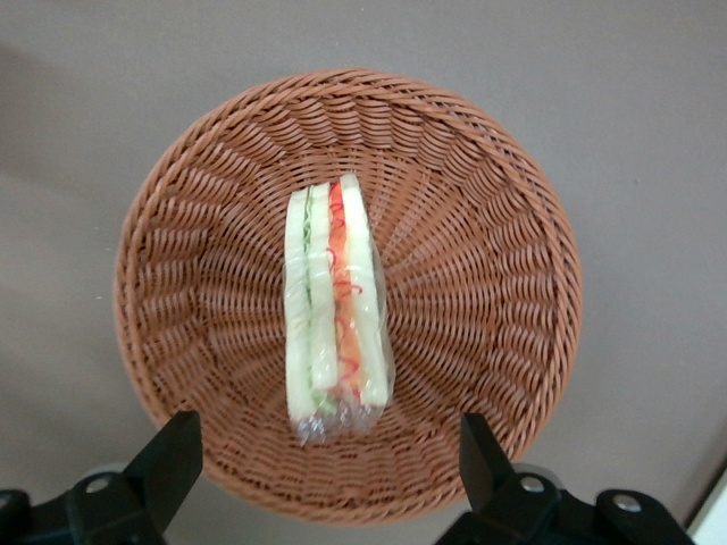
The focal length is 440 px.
1. For this image, determine the depth of the sandwich at pixel (339, 305). A rough figure will do. Tell me briefly.
Estimated at 23 cm.
2. What's the camera depth reading for the spot at (91, 182)? A rough figure will do. Tell me briefly.
32 cm.
3. What's the z-distance of the spot at (468, 224) from the camera? A rough figure will do. Tell me briefly.
Roughly 30 cm from the viewpoint.
4. What's the camera depth reading for the spot at (612, 44)? A rough figure will do. Answer in a sentence.
It's 29 cm away.
5. Give the depth of the spot at (61, 313) relative to the camera. A rough figure will do. Tell me briefly.
Looks like 34 cm.
6. the depth at the spot at (366, 451)? A rough figure will do. Answer in a sentence.
It's about 33 cm away.
7. Measure how far the spot at (468, 224) and the sandwich at pixel (339, 305) are from each other. A rough figure will do. Tell me briefly.
Around 13 cm.
8. If you stretched a string from the spot at (310, 35) straight to the spot at (61, 313), how long would it be? A rough figure will do. Tell me briefly.
Around 28 cm, point to point.
